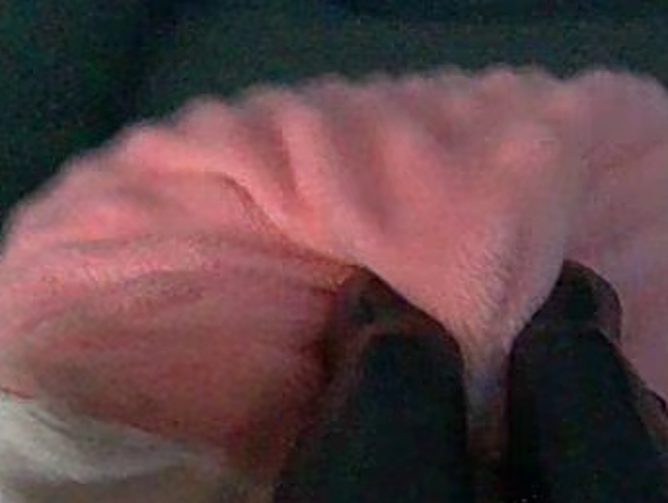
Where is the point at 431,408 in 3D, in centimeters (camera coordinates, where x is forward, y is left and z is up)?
(6.6, -0.8, -1.3)

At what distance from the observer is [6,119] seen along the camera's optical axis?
274 mm

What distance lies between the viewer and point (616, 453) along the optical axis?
0.197 ft

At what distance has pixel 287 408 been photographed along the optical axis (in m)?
0.086

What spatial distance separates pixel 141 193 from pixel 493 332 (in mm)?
54

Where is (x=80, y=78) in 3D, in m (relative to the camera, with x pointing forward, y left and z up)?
(0.327, 0.099, 0.068)

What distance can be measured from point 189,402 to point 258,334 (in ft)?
0.039

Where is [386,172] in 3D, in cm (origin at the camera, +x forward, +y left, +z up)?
(10.0, -0.7, 1.0)

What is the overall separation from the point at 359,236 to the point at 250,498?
3.1 cm

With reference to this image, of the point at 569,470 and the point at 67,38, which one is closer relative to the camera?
the point at 569,470

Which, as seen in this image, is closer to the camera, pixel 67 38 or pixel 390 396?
pixel 390 396

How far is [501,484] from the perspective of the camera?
0.073 metres

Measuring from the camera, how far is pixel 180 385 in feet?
0.273

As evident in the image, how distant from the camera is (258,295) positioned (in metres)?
0.094

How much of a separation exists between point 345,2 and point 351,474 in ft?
1.625

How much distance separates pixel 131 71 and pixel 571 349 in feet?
1.127

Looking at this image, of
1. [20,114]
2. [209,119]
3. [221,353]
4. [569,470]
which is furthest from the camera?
[20,114]

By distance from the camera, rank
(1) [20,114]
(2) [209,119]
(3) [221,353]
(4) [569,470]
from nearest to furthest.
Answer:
(4) [569,470]
(3) [221,353]
(2) [209,119]
(1) [20,114]

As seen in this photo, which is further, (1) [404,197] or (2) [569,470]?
(1) [404,197]

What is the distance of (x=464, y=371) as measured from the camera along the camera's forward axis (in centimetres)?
7.5

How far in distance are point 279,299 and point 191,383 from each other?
0.016m

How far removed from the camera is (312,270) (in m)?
0.098

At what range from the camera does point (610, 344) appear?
72 millimetres
